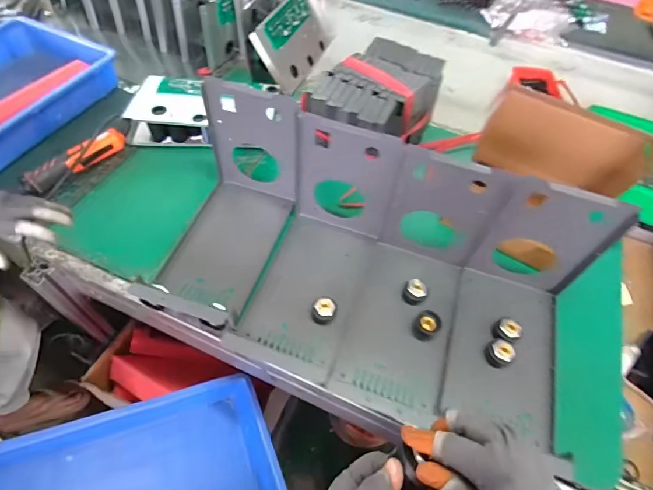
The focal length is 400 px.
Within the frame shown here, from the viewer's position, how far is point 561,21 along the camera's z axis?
1077 millimetres

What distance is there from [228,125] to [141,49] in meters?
0.580

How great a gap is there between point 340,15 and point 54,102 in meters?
0.788

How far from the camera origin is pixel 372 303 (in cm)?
63.9

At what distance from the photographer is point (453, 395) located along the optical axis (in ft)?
1.813

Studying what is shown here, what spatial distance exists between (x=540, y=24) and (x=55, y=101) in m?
1.211

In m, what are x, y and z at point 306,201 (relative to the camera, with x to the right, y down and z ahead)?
(-0.034, -0.074, 0.686)

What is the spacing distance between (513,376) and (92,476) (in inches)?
25.10

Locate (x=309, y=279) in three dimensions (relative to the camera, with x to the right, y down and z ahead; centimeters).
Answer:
(-2.8, 5.7, 65.8)

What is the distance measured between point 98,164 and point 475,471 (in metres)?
0.773

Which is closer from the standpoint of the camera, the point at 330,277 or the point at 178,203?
the point at 330,277

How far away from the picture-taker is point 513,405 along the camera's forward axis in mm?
553

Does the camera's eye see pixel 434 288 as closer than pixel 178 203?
Yes

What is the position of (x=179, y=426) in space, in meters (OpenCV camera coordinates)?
(-0.252, 0.311, 0.686)

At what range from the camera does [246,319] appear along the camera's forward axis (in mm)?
604

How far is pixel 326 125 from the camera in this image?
0.562 m

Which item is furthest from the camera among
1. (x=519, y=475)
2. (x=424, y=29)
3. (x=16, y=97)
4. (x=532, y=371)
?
(x=424, y=29)

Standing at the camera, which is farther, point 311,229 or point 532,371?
point 311,229

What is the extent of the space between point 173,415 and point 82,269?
28.7cm

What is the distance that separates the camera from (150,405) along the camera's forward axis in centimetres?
68.7

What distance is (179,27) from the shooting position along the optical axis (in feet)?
2.943

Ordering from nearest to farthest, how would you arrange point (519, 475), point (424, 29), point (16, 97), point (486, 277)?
point (519, 475) < point (486, 277) < point (16, 97) < point (424, 29)

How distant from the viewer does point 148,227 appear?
0.717 meters
